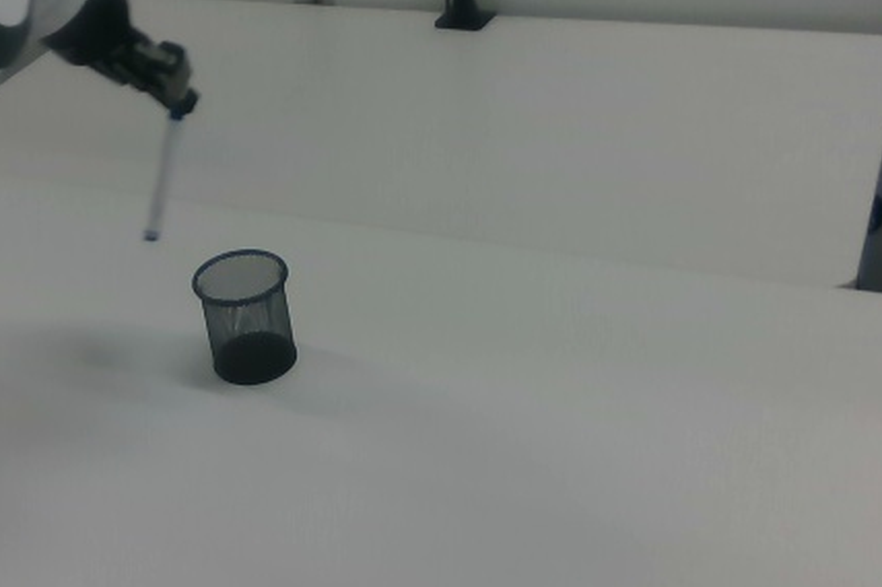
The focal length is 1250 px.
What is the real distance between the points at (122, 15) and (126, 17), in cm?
0.5
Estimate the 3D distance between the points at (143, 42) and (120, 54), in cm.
2.3
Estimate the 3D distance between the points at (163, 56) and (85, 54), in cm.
6.4
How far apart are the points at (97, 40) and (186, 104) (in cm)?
13.4
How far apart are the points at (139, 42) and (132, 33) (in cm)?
1.0
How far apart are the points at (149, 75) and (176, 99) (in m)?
0.047
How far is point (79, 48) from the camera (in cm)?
99.7
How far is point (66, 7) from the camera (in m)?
0.956
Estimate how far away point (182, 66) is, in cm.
104.8
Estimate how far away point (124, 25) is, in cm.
100.9
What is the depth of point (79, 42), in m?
0.992
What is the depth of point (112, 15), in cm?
99.7
